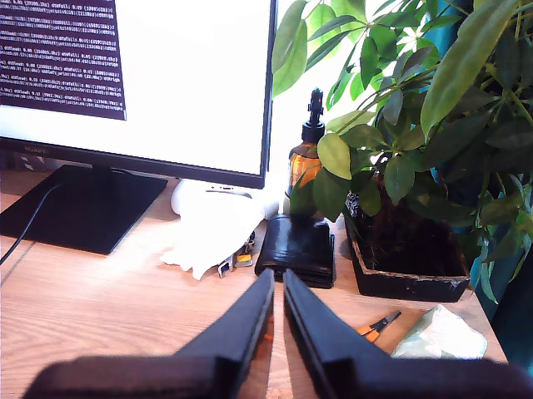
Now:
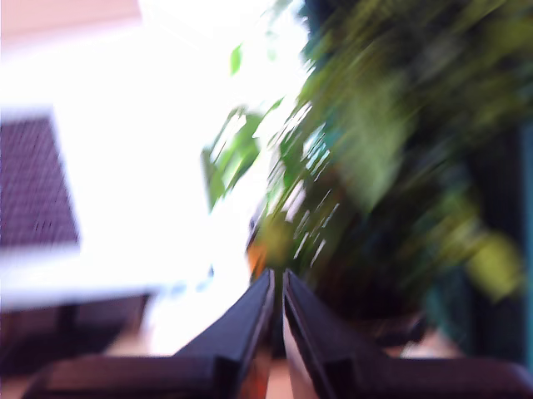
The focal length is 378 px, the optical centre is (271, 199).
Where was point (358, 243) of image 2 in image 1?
[425, 193]
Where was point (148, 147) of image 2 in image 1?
[203, 21]
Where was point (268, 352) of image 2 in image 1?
on the gripper
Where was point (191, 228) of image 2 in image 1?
[239, 131]
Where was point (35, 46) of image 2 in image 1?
out of view
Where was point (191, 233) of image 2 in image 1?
[237, 138]
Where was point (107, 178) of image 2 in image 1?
[151, 51]
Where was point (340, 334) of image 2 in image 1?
on the gripper
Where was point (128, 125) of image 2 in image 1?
out of view
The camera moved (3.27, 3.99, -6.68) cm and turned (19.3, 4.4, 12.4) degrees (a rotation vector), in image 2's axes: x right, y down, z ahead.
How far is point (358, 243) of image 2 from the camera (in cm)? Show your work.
Same point in image 1: (425, 193)
Lens distortion: small
With the camera's turn undone = (425, 193) rotated by (-19.3, -4.4, -12.4) degrees = (406, 291)
Parallax in x = 406 - 358 = 48 px
Pixels from centre = 406 - 271 = 135 px
Depth = (focal length * move right - pixels from centre * move ahead) / parallax = (378 * 3.27 - 135 * (-6.68)) / 48 = (1236.06 - (-901.8)) / 48 = 2137.86 / 48 = 44.5 cm
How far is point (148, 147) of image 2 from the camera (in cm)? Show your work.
Same point in image 1: (203, 21)
Lens distortion: small
With the camera's turn undone = (203, 21) rotated by (-19.3, -4.4, -12.4) degrees = (158, 177)
Parallax in y = 177 - 147 = 30 px
Pixels from centre = 177 - 199 = -22 px
Depth = (focal length * move down - pixels from centre * move ahead) / parallax = (378 * 3.99 - (-22) * (-6.68)) / 30 = (1508.22 - 146.96) / 30 = 1361.26 / 30 = 45.4 cm
